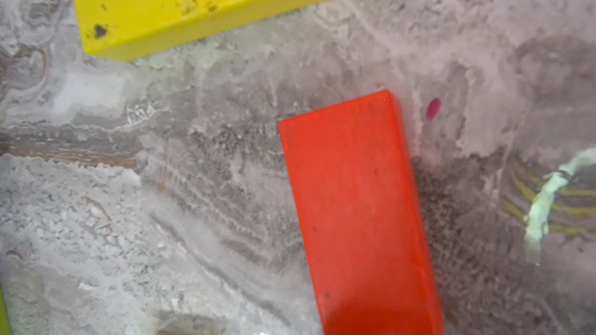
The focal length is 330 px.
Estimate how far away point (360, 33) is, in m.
0.090
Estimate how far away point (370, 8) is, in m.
0.088
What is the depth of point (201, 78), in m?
0.105
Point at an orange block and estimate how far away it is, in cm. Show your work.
Pixel: (344, 142)
Endpoints: (304, 244), (422, 220)
Size in pixels = sqrt((422 - 304)^2 + (244 - 220)^2) = 120 px
Real size ≈ 3.0 cm
Distance from the camera = focal length * real size / size in pixels = 330 * 3.0 / 120 = 8.2 cm
